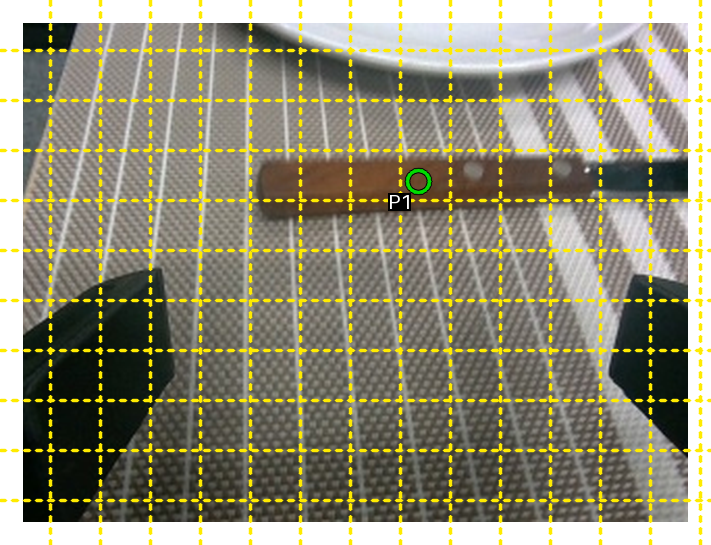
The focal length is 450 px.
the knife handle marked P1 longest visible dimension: 10.1 cm
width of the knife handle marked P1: 1.4 cm
